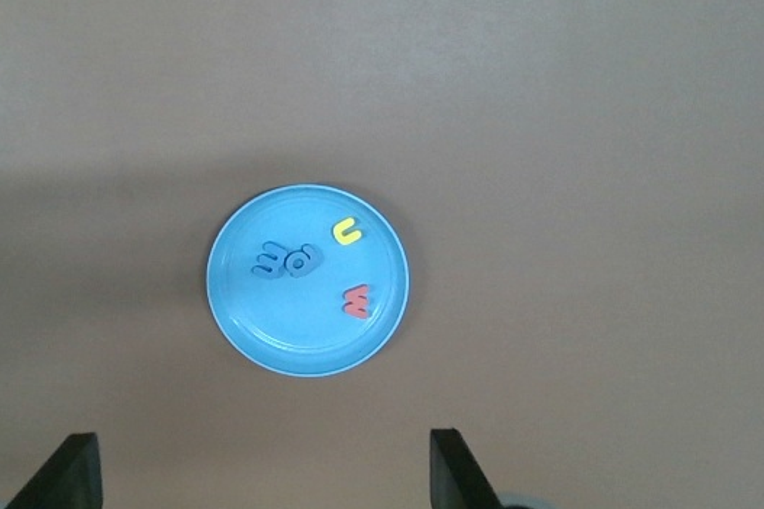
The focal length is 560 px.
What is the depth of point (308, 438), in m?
0.621
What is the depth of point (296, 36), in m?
0.520
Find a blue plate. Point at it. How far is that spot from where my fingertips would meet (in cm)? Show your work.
Where the fingertips would meet: at (266, 438), depth ≈ 16.4 cm
Blue plate: at (250, 319), depth ≈ 58.1 cm
Forward = object depth − fingertip depth = 58.1 − 16.4 = 41.7 cm
Right of the fingertips ≈ -4.4 cm
Down from the fingertips ≈ 2.9 cm
Total distance = √(forward² + right² + down²) = √(41.7² + (-4.4)² + 2.9²) = 42.0 cm
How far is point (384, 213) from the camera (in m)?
0.556
